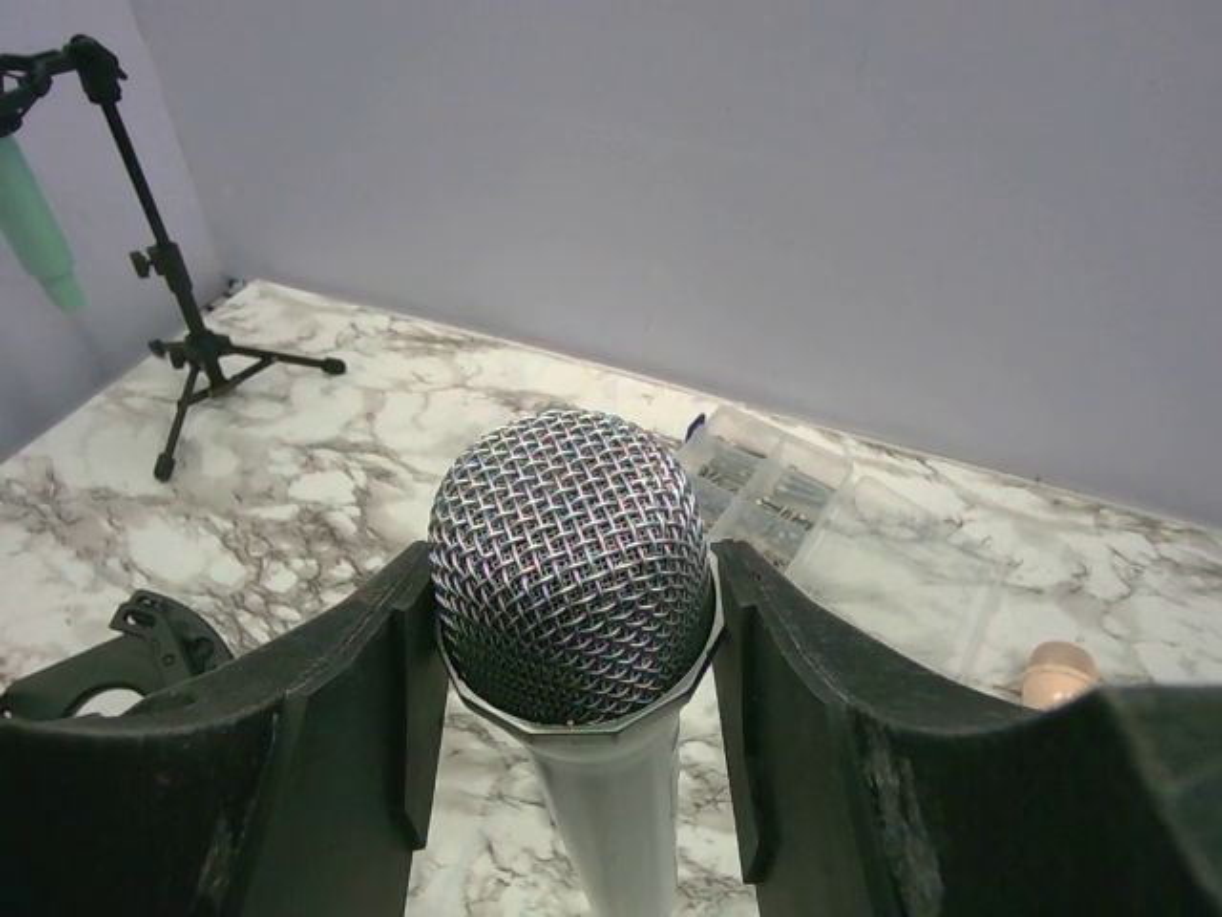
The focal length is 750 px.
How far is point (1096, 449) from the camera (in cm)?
66.7
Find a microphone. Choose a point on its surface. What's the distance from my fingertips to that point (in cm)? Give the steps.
Where the fingertips would meet: at (585, 562), depth ≈ 14.9 cm
Microphone: at (575, 568), depth ≈ 10.9 cm
Ahead = object depth - fingertip depth = 10.9 - 14.9 = -4.0 cm
Right of the fingertips ≈ 0.0 cm
Down from the fingertips ≈ -0.4 cm
Total distance = sqrt(ahead^2 + right^2 + down^2) = sqrt((-4.0)^2 + 0.0^2 + (-0.4)^2) = 4.0 cm
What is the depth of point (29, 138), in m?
0.634
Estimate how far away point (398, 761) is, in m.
0.105
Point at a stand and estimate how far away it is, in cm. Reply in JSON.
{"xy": [100, 71], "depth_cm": 49.8}
